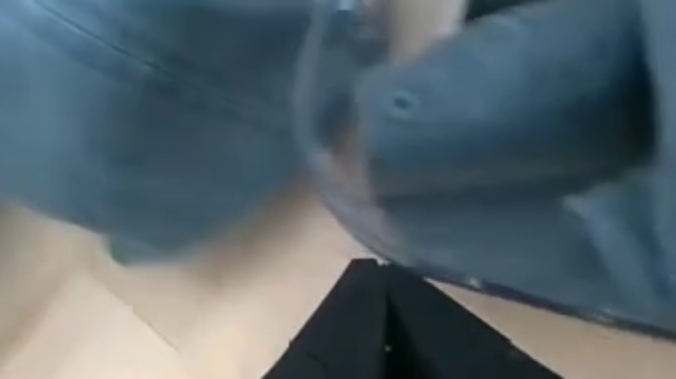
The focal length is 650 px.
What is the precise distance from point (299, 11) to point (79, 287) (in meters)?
0.130

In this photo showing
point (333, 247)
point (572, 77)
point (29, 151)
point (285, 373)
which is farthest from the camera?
point (333, 247)

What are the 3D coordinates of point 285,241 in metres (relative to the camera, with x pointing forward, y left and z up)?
(0.216, 0.018, -0.017)

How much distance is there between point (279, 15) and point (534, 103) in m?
0.065

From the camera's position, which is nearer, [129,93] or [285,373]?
[285,373]

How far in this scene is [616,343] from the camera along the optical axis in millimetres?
193

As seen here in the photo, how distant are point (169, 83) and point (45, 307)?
0.388 ft

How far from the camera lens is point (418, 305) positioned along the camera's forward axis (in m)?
0.087

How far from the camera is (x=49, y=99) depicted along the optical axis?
138 mm

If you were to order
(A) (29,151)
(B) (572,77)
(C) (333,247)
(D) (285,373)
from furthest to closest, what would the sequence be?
(C) (333,247) > (A) (29,151) > (B) (572,77) > (D) (285,373)

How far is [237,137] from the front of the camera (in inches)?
6.55

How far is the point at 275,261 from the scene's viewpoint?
21.6 cm

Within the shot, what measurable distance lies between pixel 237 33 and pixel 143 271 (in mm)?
105

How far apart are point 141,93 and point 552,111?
87 mm

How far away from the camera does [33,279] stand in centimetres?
22.5

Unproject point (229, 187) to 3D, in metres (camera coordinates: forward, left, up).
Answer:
(0.174, 0.029, 0.001)

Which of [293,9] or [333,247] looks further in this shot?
[333,247]

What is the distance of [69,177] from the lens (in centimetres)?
14.7

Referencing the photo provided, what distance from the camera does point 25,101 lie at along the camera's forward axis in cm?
13.8

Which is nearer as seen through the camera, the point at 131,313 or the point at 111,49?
the point at 111,49

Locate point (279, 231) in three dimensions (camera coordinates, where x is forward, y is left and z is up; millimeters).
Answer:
(217, 20, -14)

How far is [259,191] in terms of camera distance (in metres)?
0.181

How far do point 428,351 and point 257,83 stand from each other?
10.2 cm
